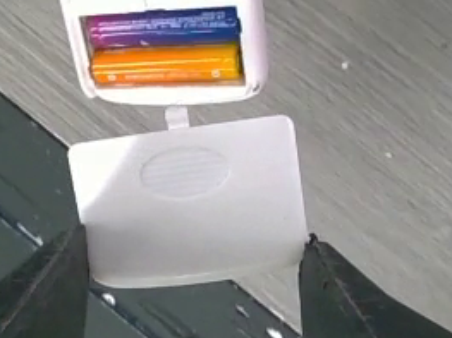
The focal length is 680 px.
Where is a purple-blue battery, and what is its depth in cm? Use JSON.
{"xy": [201, 26], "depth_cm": 17.6}
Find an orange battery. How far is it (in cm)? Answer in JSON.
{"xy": [201, 62], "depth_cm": 18.2}
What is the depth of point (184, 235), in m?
0.152
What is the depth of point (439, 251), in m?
0.338
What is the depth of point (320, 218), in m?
0.348
